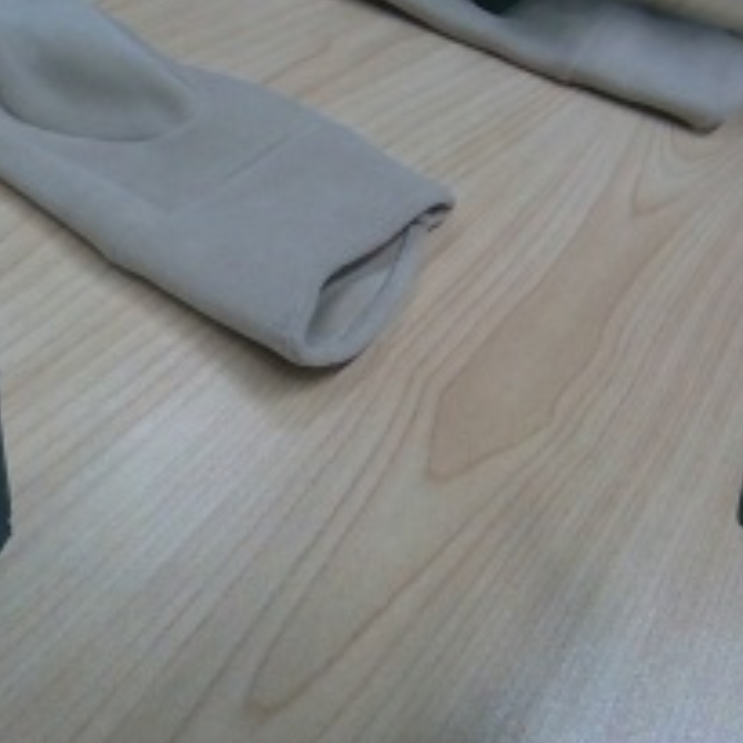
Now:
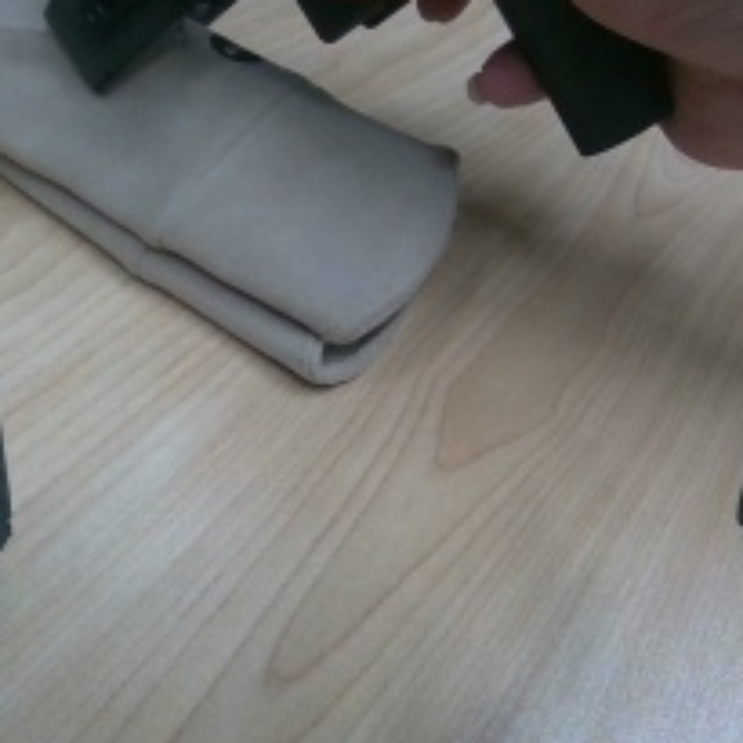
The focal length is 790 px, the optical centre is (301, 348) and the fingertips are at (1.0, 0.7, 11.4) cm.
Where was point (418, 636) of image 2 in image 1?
[409, 660]
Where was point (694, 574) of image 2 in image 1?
[698, 593]
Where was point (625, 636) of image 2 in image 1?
[626, 660]
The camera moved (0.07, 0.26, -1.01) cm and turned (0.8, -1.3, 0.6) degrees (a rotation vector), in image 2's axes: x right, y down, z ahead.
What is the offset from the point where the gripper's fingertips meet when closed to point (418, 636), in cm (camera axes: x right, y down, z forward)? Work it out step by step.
In image 1: (409, 660)
Lens distortion: small
With the camera's turn undone = (409, 660) rotated by (-0.8, 1.3, -0.6) degrees = (431, 673)
Parallax in y = 673 − 636 = 37 px
Pixels from centre = 673 − 348 = 325 px
Depth = (focal length × move down − pixels from centre × move ahead) / parallax = (790 × 0.26 − 325 × (-1.01)) / 37 = (205.4 − (-328.25)) / 37 = 533.65 / 37 = 14.4 cm
Right of the camera = (x − centre x) × depth / focal length = (418 − 301) × 14.4 / 790 = 2.1 cm
Down from the camera = (y − centre y) × depth / focal length = (636 − 348) × 14.4 / 790 = 5.2 cm
Offset = (right, down, depth) − fingertips = (2.1, 5.2, 14.4) − (1.0, 0.7, 11.4) = (1.1, 4.5, 3.0) cm
Between the fingers? no
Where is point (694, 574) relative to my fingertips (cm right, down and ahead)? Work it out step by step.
In image 1: (698, 593)
Lens distortion: small
With the camera's turn undone = (698, 593) rotated by (-0.8, 1.3, -0.6) degrees = (725, 604)
Parallax in x = 725 − 694 = 31 px
Pixels from centre = 725 − 301 = 424 px
Depth = (focal length × move right − pixels from centre × move ahead) / parallax = (790 × 0.07 − 424 × (-1.01)) / 31 = (55.3 − (-428.24)) / 31 = 483.54 / 31 = 15.6 cm
Right of the camera = (x − centre x) × depth / focal length = (694 − 301) × 15.6 / 790 = 7.8 cm
Down from the camera = (y − centre y) × depth / focal length = (574 − 348) × 15.6 / 790 = 4.5 cm
Offset = (right, down, depth) − fingertips = (7.8, 4.5, 15.6) − (1.0, 0.7, 11.4) = (6.8, 3.8, 4.2) cm
Between the fingers? no
